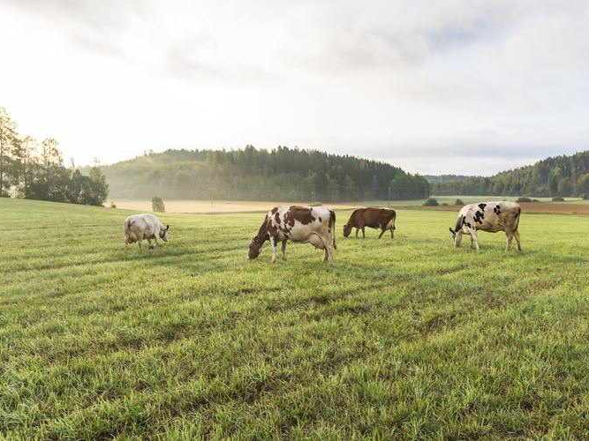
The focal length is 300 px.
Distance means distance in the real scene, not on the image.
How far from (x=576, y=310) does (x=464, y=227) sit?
7.99 metres

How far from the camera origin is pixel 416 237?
16953 mm

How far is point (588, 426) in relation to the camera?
2.58 metres

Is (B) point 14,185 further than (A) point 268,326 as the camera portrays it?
Yes

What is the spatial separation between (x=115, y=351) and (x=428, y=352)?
4.19m

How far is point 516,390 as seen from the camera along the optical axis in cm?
299

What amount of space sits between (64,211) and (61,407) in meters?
42.1

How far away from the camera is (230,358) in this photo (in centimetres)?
385

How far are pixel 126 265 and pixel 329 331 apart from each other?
26.1 ft

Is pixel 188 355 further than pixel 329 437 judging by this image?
Yes

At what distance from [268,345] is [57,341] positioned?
120 inches

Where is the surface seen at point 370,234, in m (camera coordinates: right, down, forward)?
(5.16, 0.94, 19.82)

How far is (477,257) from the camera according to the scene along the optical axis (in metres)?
10.4

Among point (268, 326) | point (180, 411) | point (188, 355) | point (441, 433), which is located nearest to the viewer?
point (441, 433)

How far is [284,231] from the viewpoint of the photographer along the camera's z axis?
33.9 ft

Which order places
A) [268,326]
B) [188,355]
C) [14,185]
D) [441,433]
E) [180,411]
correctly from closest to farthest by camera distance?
[441,433]
[180,411]
[188,355]
[268,326]
[14,185]

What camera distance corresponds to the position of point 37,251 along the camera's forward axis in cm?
1246

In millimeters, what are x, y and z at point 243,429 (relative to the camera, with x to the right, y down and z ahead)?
(-446, 1864, 2673)

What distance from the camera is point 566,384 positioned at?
308 centimetres

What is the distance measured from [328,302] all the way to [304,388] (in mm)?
2775

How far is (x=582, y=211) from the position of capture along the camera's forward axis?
46.6 m

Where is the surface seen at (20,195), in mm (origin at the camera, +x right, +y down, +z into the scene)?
(-52576, -4791, 60278)

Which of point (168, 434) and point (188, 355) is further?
point (188, 355)
